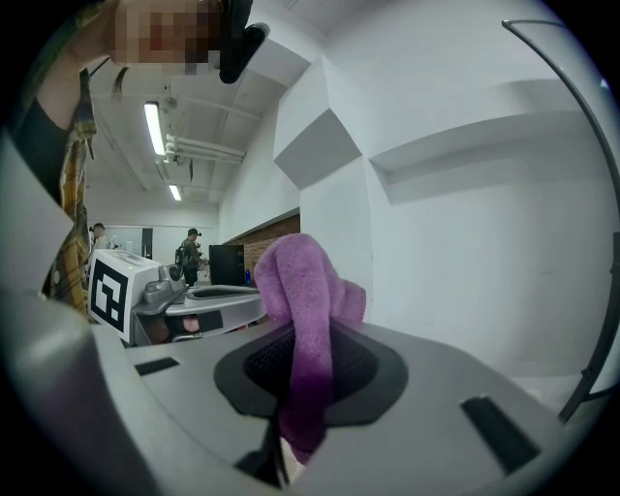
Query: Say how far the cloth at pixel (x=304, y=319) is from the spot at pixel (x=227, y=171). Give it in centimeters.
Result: I get 403.1 cm.
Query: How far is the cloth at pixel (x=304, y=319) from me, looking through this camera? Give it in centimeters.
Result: About 8.5 cm from the camera.
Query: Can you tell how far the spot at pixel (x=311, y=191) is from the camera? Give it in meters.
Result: Its depth is about 0.704 m.
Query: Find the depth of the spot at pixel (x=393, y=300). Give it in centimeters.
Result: Estimated at 55.6 cm.
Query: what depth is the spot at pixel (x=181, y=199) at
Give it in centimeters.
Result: About 341.9 cm from the camera.
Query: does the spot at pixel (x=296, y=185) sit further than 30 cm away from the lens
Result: yes
